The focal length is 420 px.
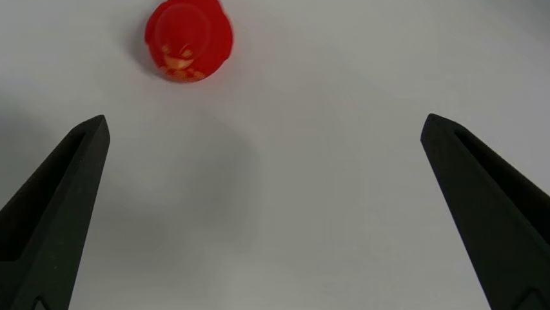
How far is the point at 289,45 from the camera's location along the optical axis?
238mm

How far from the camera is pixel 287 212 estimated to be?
213 mm

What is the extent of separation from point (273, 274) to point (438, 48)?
159 mm

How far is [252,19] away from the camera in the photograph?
0.24 metres

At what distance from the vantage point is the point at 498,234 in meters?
0.09

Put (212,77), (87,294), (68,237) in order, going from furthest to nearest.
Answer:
(212,77) > (87,294) > (68,237)

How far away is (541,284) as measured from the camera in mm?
79

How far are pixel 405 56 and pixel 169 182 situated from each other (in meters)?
0.15

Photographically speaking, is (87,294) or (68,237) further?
(87,294)

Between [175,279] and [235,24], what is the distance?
14.3 cm

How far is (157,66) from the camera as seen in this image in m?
0.21

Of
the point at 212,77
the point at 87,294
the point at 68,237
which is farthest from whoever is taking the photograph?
the point at 212,77

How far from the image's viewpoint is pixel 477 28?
0.830ft

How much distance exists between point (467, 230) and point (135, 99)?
175 millimetres

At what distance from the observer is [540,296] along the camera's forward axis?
8.0 centimetres

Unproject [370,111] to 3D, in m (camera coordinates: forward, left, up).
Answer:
(0.232, -0.051, 0.024)

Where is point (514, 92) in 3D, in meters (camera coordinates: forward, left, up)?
(0.244, -0.134, 0.035)

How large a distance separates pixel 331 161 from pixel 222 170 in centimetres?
5.7

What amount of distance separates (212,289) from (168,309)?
23 millimetres

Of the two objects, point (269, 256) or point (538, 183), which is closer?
point (269, 256)

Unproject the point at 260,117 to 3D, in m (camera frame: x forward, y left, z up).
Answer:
(0.225, 0.008, 0.020)

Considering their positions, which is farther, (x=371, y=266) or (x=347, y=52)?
(x=347, y=52)

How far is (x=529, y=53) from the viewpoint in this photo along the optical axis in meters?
0.25
